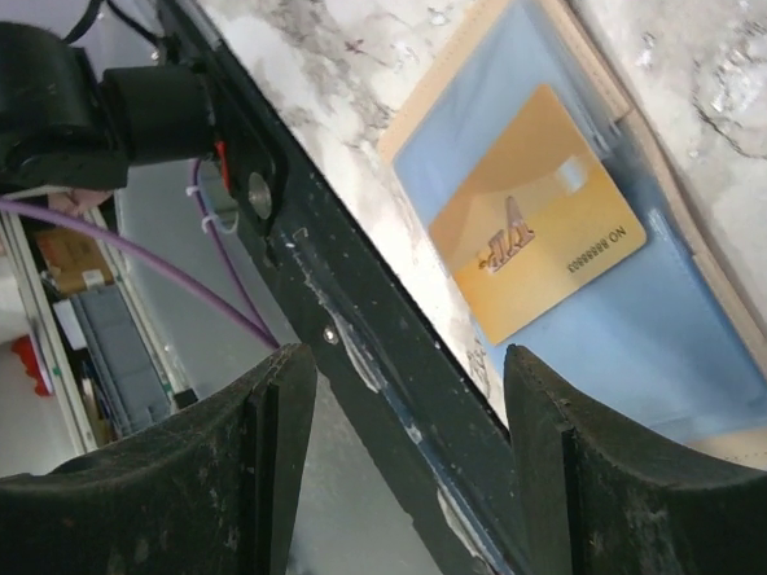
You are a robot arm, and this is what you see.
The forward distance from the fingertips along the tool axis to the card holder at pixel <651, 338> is 0.013 meters.
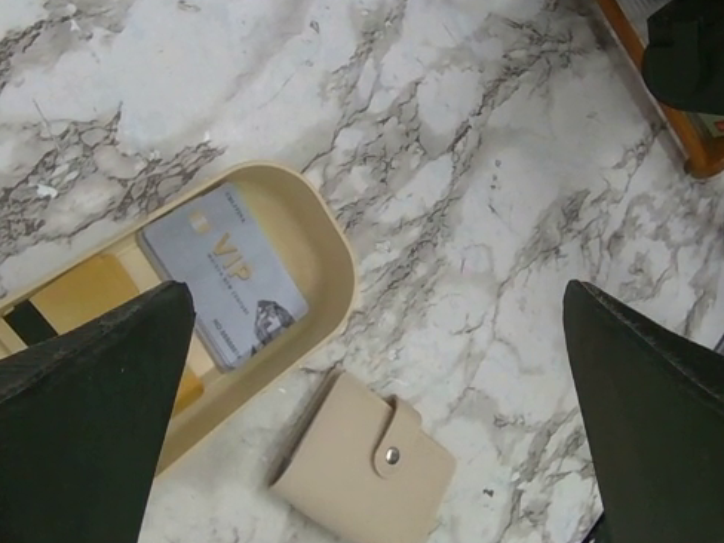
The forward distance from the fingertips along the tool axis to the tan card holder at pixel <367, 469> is 0.042 meters.
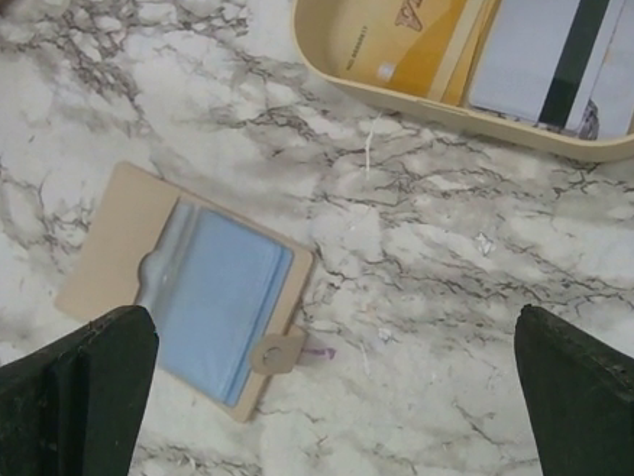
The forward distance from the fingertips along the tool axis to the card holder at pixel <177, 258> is 0.157 meters.
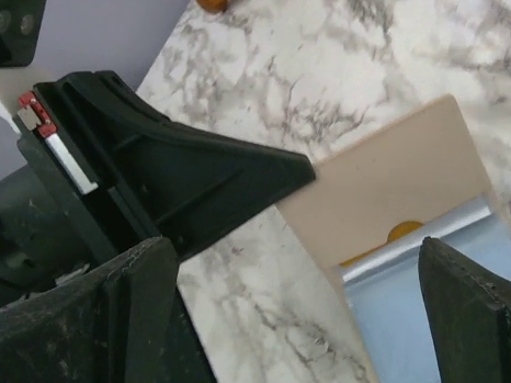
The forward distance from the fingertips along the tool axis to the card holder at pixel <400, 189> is 0.064 meters.
